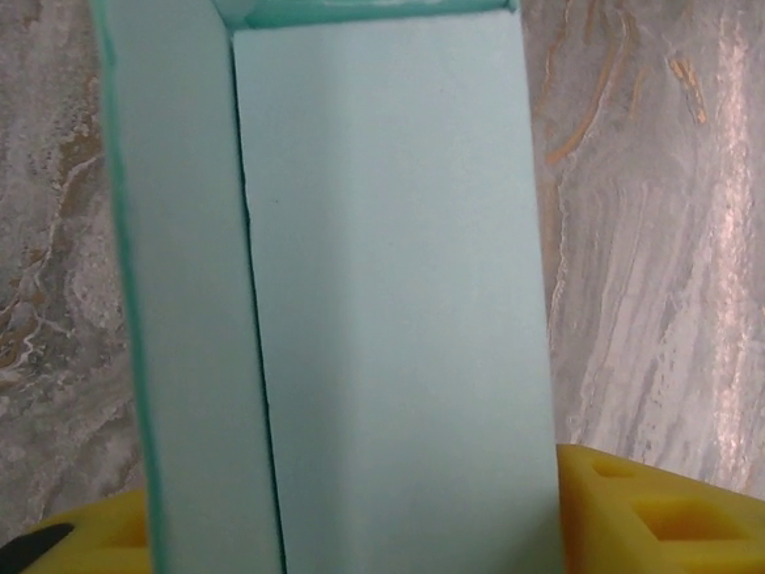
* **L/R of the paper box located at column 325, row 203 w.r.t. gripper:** left
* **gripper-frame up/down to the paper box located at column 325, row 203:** up 5.2 centimetres
